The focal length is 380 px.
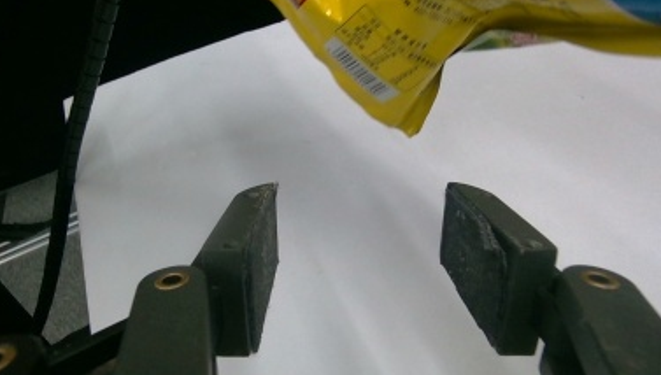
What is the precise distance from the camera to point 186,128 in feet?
0.987

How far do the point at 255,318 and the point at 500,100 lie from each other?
0.852 ft

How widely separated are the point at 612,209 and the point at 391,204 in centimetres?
12.0

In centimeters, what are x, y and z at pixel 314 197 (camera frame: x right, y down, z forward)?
(-1.0, 0.6, 24.1)

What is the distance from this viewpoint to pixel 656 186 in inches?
8.38

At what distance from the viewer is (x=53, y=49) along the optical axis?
0.876m

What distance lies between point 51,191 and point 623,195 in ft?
4.745

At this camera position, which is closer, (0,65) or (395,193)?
(395,193)

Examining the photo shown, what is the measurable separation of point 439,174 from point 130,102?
0.883ft

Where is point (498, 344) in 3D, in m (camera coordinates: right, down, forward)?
(0.034, 0.032, 0.076)

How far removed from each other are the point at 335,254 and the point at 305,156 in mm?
82

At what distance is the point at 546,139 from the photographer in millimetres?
247

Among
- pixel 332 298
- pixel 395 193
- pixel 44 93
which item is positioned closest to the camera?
pixel 332 298

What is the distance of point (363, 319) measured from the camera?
186 millimetres

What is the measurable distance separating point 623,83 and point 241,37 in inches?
12.89

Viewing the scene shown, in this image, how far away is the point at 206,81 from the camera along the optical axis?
1.114 feet

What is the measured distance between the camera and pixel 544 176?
22.8cm

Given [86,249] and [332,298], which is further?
[86,249]

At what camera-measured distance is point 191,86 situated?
337 millimetres

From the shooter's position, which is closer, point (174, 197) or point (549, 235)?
point (549, 235)

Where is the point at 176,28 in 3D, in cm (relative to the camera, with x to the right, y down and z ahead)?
(-33.7, -34.6, 83.5)

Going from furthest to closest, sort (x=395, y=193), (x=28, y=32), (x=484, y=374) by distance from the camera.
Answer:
(x=28, y=32) → (x=395, y=193) → (x=484, y=374)

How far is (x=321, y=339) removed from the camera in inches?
7.19
